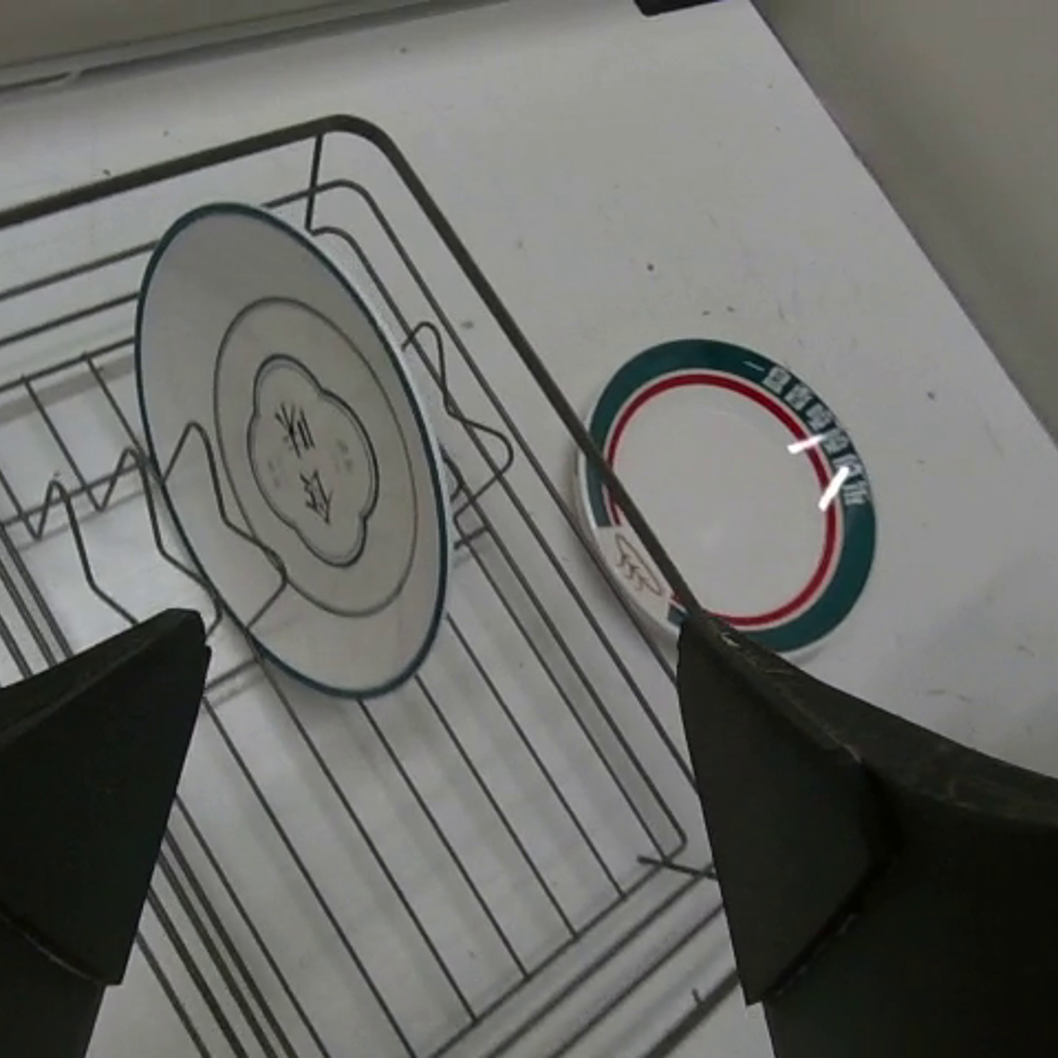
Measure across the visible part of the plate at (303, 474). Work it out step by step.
Physical span: about 19.3 cm
Edge pixels: (207, 205), (379, 694)
Apparent span = sqrt((379 - 207)^2 + (694 - 205)^2) = 518 px
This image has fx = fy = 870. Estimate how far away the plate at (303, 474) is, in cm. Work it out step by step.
Distance = focal length * physical span / apparent span = 870 * 19.3 / 518 = 32.4 cm
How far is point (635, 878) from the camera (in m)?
0.448
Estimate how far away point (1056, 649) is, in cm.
58.4
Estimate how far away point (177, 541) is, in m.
0.432
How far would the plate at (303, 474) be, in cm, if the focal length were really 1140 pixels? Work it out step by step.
Distance = focal length * physical span / apparent span = 1140 * 19.3 / 518 = 42.5 cm
